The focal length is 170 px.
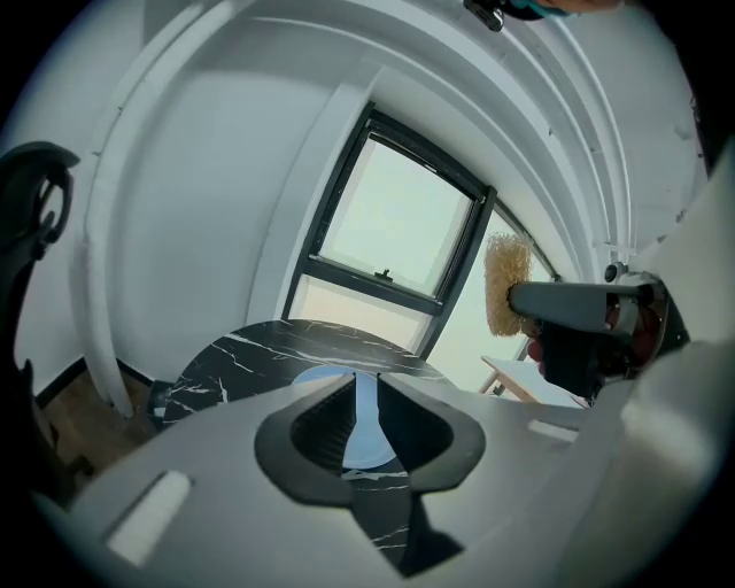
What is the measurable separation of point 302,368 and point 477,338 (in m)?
1.409

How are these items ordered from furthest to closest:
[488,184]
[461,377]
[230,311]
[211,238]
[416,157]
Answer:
[461,377] > [488,184] > [416,157] > [230,311] > [211,238]

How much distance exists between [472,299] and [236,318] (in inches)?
54.25

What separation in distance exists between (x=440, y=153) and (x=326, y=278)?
966 mm

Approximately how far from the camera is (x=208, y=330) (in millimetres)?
502

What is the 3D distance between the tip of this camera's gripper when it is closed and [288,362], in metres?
0.383

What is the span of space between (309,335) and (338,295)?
16.25 inches

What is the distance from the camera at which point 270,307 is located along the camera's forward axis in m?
0.538

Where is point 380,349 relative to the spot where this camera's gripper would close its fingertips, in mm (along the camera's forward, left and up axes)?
(554, -46, -182)

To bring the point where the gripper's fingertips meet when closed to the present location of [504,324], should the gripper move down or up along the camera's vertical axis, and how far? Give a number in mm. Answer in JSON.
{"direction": "up", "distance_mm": 26}

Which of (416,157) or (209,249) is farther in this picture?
(416,157)

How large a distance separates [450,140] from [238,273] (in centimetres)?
116.3

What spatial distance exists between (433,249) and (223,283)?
1.079 m

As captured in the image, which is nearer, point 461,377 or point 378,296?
point 378,296

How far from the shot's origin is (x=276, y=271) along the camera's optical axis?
51.4 cm

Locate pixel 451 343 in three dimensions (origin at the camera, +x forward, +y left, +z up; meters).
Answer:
(1.214, -0.648, -0.410)

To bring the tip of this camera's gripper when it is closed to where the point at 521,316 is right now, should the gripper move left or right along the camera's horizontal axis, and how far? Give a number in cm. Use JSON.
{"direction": "right", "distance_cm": 11.3}

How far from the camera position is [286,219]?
48.1cm

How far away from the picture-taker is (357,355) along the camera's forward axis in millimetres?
566

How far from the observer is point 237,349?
1.170 ft

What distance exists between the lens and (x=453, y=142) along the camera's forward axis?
27.93 inches

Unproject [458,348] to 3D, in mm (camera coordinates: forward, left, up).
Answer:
(1253, -734, -467)

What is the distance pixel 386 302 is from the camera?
1.037 metres

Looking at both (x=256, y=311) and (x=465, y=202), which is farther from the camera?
(x=465, y=202)

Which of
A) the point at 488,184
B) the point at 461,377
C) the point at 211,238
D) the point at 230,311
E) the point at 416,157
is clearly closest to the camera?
the point at 211,238

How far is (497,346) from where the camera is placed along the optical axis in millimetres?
1425

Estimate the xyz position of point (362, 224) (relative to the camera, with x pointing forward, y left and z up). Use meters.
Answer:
(0.900, 0.025, 0.356)
